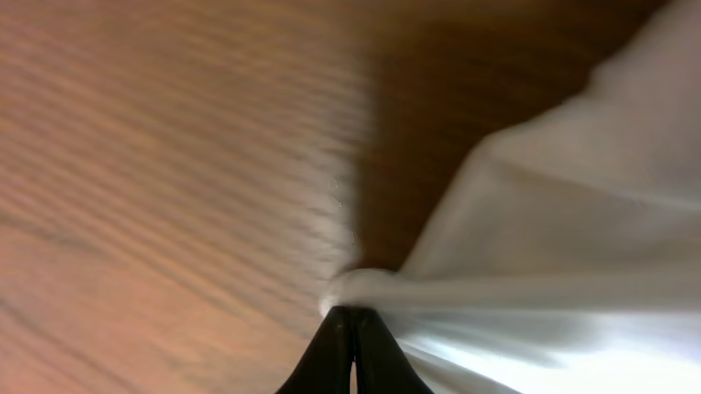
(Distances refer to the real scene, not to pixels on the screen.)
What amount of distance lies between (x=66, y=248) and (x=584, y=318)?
0.551ft

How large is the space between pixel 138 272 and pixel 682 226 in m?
0.15

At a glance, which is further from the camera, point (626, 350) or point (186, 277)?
point (186, 277)

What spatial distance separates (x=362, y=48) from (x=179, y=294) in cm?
10.0

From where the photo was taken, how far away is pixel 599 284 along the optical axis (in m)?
0.07

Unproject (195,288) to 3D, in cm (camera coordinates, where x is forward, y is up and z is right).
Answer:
(11.8, -3.0, -5.2)

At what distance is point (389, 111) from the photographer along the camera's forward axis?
78 mm

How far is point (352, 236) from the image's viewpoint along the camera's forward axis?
9.2 centimetres

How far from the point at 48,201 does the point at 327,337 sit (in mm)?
119

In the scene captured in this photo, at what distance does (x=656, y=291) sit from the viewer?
70 millimetres

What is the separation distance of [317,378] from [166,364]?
11.1 centimetres

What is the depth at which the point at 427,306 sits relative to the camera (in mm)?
89

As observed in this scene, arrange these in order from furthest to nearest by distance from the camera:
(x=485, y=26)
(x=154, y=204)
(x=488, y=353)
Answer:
1. (x=154, y=204)
2. (x=488, y=353)
3. (x=485, y=26)

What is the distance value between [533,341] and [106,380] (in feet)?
0.58

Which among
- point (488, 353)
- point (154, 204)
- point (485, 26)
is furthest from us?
point (154, 204)

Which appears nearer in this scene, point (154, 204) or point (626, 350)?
point (626, 350)

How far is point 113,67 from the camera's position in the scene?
97 millimetres

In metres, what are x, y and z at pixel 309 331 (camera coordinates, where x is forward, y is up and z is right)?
(0.109, -0.041, -0.012)

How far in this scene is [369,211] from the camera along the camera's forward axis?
88 mm

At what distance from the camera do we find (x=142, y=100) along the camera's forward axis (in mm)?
98

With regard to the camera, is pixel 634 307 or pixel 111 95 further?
pixel 111 95

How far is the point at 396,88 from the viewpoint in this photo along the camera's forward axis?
76 mm

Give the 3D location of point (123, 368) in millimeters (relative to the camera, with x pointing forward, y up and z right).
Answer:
(151, -73, -97)
